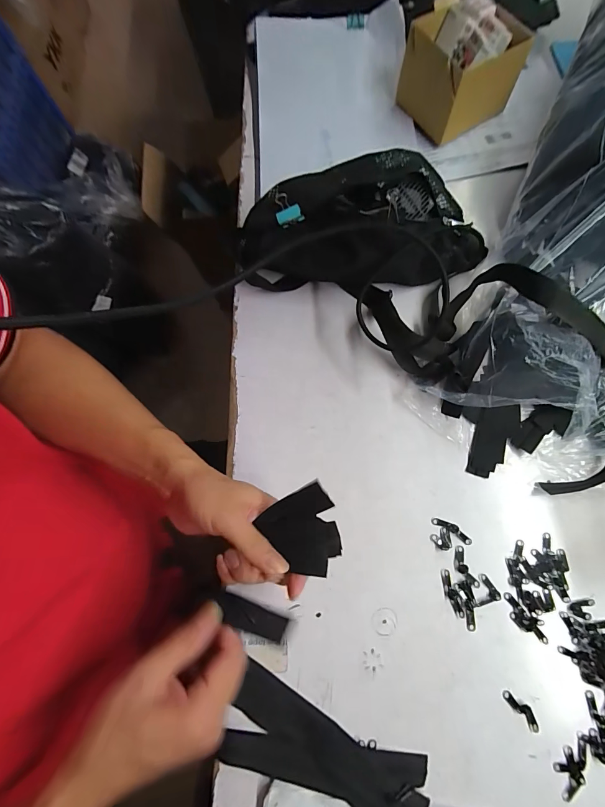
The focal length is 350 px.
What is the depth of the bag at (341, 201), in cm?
40.7
